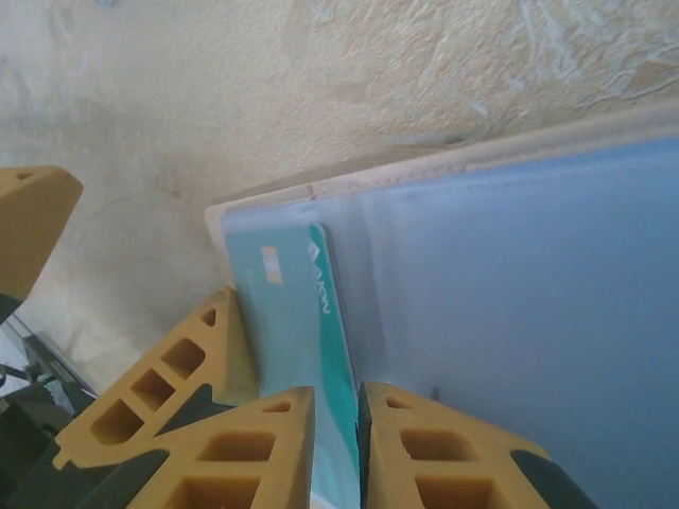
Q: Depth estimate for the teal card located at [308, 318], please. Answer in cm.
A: 11.6
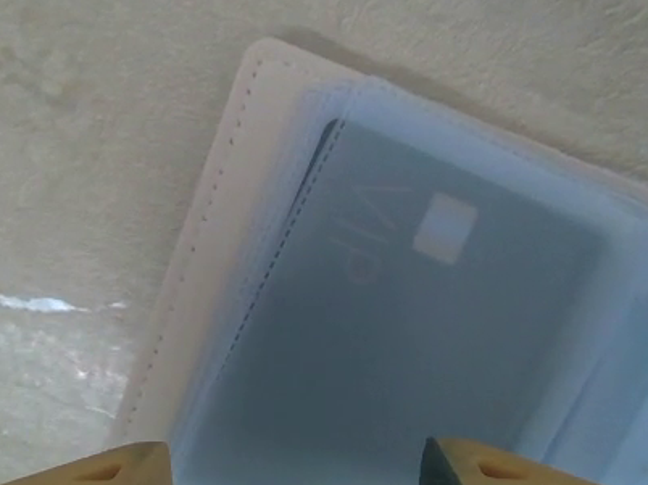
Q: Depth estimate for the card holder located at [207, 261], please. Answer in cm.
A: 12.0
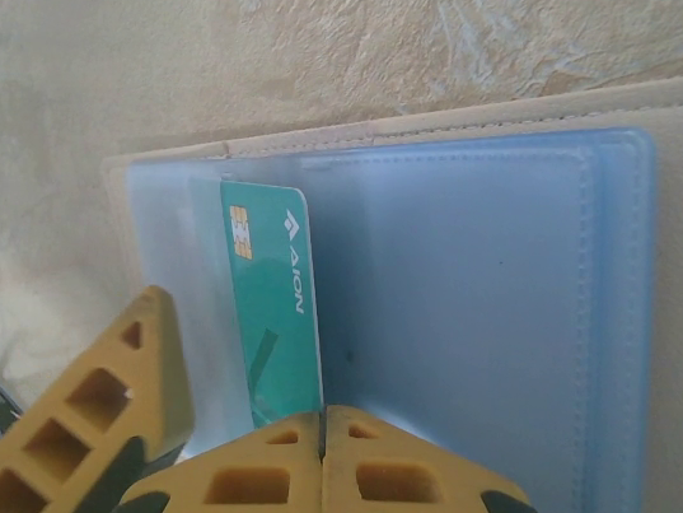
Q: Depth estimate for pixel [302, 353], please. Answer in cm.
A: 9.9
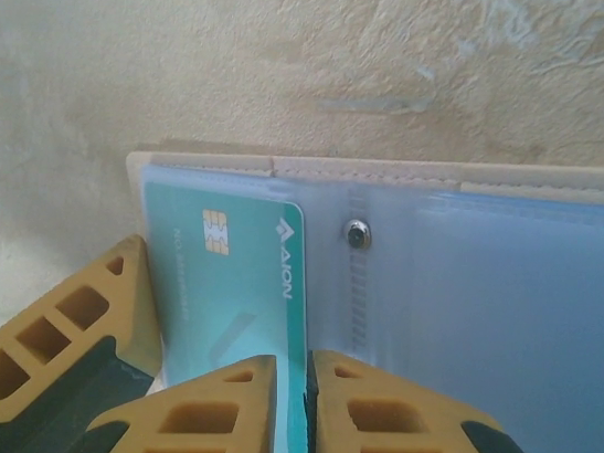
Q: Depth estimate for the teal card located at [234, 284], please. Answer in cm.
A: 11.2
